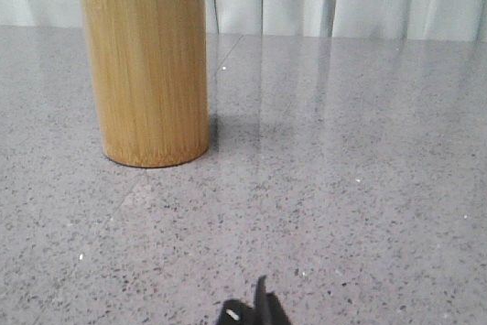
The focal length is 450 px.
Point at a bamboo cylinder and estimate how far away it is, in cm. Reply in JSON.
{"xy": [146, 43], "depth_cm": 27.9}
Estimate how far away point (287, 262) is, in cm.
23.3
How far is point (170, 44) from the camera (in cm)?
28.5
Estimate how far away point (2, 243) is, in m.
0.246
